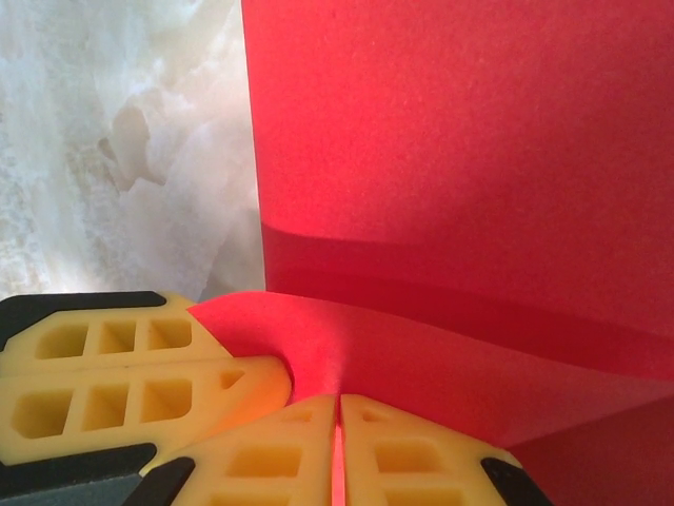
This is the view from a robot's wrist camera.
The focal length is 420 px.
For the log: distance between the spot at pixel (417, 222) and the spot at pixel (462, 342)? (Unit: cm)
2.4 centimetres
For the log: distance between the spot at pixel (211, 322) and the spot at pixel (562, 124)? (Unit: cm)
8.8 centimetres
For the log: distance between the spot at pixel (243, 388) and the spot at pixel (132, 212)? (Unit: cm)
8.9 centimetres
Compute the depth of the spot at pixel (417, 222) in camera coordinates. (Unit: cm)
7.9 centimetres
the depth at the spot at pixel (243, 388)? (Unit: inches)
3.7 inches
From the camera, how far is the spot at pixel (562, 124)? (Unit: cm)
5.9 centimetres
